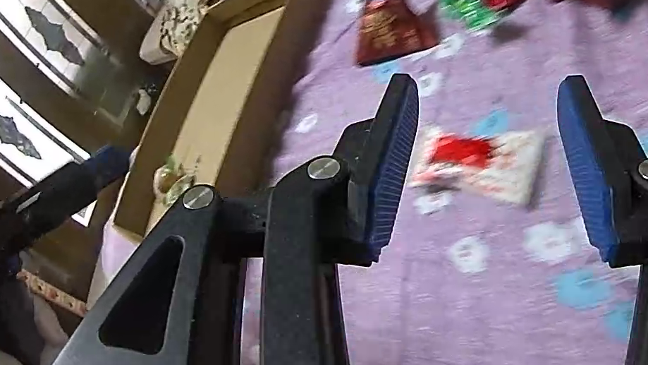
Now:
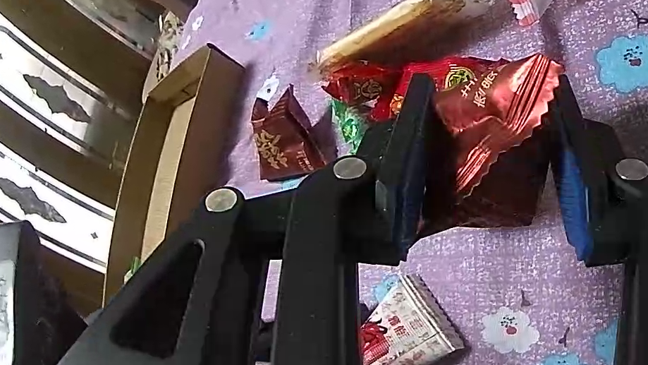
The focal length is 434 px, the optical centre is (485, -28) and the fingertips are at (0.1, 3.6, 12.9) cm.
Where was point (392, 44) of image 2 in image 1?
out of view
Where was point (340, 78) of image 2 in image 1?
out of view
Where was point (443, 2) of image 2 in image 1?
out of view
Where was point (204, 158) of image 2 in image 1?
[285, 54]
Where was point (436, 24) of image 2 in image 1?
out of view
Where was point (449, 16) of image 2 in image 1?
out of view
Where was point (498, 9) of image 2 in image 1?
out of view
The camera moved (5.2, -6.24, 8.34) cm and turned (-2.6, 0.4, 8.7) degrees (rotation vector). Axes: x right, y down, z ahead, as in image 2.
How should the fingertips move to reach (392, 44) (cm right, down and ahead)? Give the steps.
Match in image 1: out of view, so can't triangulate
Depth ≈ 18.8 cm
Right of the camera = (x − centre x) × depth ÷ focal length = (392 − 485) × 18.8 ÷ 434 = -4.0 cm
Down from the camera = (y − centre y) × depth ÷ focal length = (44 − (-28)) × 18.8 ÷ 434 = 3.1 cm
From the fingertips = (right, down, depth) − fingertips = (-4.0, 3.1, 18.8) − (0.1, 3.6, 12.9) = (-4.1, -0.5, 5.9) cm
If I closed now, would that point be between the fingertips? no
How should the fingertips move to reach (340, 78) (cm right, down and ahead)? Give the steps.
Match in image 1: out of view, so can't triangulate
Depth ≈ 18.6 cm
Right of the camera ≈ -6.6 cm
Down from the camera ≈ 4.8 cm
From the fingertips = (right, down, depth) − fingertips = (-6.6, 4.8, 18.6) − (0.1, 3.6, 12.9) = (-6.7, 1.2, 5.7) cm
If I closed now, would that point be between the fingertips? no
